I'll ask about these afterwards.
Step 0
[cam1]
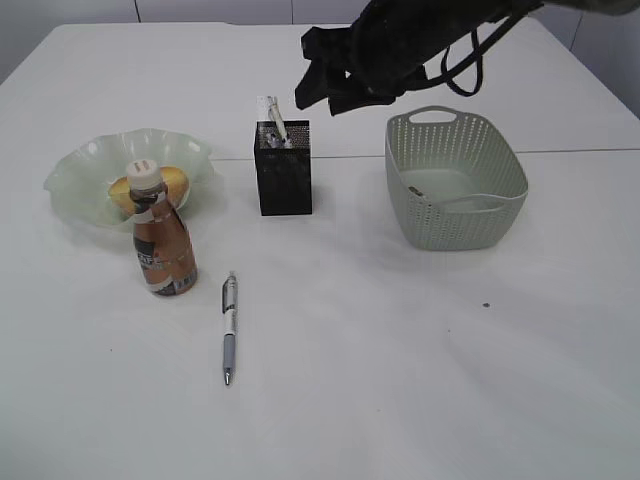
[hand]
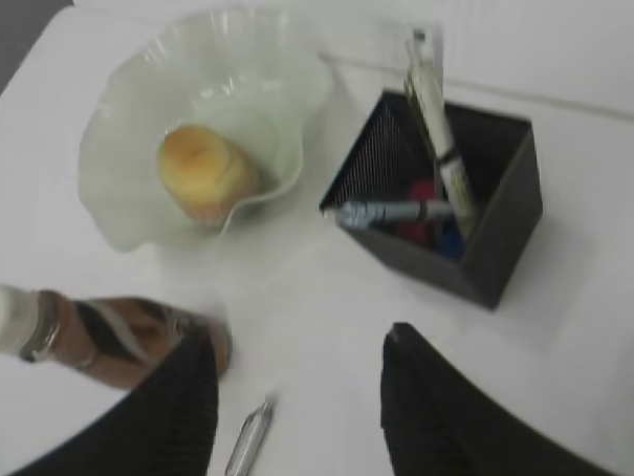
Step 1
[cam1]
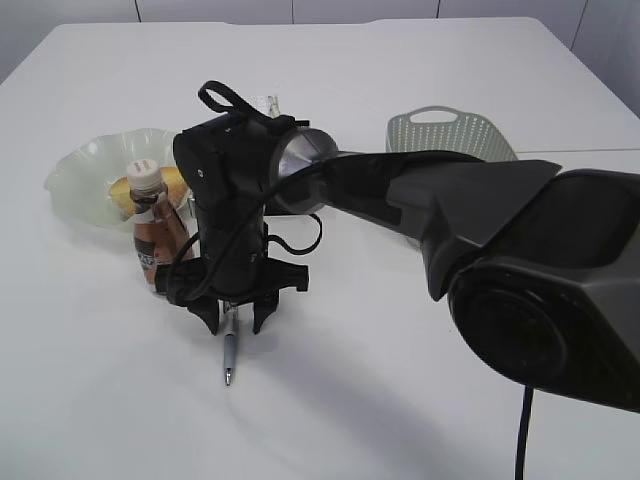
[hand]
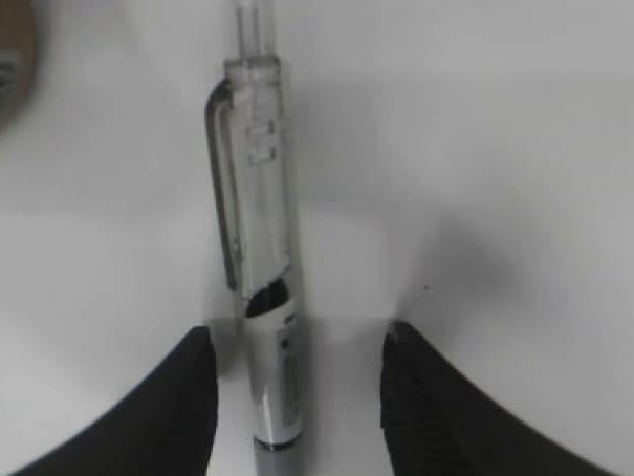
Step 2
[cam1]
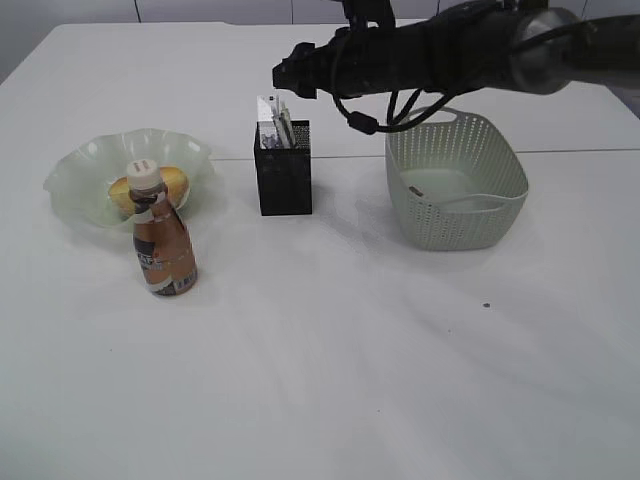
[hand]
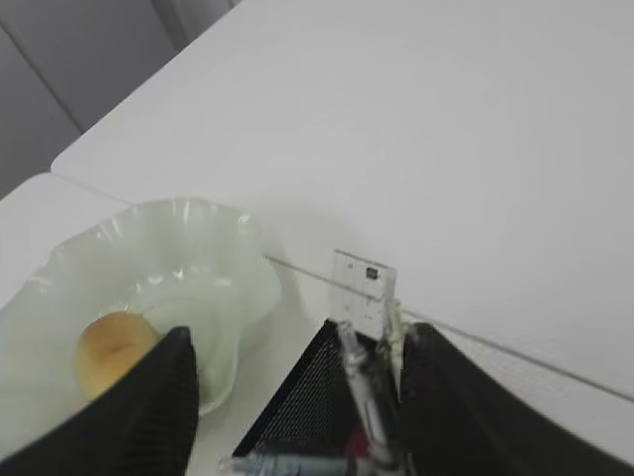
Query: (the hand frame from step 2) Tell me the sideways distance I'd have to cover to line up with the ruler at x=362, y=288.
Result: 29 mm to the right
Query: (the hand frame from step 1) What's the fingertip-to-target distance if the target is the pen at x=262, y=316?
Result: 16 mm
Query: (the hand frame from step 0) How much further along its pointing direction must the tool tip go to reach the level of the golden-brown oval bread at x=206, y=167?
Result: 221 mm
